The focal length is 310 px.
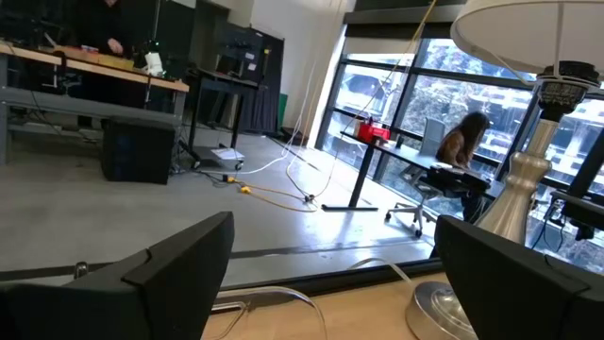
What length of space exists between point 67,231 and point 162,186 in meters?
0.915

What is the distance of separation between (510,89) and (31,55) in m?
4.176

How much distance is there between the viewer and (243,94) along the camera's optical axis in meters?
3.302

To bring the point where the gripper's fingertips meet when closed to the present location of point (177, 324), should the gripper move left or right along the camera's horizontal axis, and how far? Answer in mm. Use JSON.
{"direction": "left", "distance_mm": 40}

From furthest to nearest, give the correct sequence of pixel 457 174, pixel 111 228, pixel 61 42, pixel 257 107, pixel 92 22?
pixel 257 107 → pixel 92 22 → pixel 61 42 → pixel 457 174 → pixel 111 228

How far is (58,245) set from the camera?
1608mm

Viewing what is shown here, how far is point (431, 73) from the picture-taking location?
3.911m

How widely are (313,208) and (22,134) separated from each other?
2.841 m

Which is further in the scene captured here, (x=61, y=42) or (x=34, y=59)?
(x=61, y=42)

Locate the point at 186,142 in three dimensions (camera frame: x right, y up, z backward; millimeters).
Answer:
(-1324, 348, -3410)

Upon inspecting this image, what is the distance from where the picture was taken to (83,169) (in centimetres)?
251.9

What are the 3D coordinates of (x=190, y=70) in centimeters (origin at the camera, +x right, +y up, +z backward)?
(-109.6, 98.3, -290.7)

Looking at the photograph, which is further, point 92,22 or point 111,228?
point 92,22

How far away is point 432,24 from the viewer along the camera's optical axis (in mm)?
3851

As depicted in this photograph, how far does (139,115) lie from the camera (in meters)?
2.616

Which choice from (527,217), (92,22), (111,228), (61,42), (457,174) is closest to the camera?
(527,217)

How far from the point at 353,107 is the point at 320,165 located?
3.734 feet

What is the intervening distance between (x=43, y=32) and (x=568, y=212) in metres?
3.399

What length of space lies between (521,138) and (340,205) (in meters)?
1.963

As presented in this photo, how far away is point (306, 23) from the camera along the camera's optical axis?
4869mm

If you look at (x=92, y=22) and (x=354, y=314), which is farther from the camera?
(x=92, y=22)

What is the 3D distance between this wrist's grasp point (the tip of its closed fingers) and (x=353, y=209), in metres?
3.247

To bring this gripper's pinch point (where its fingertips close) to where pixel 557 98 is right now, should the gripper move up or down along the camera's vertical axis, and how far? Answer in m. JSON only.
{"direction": "up", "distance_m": 0.100}

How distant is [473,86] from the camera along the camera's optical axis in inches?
137.28

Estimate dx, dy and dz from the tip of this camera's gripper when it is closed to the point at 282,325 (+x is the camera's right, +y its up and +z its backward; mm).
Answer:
(-35, -151, -231)

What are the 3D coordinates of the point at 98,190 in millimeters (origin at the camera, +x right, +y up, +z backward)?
(-1545, -128, -2270)

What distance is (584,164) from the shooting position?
102.3cm
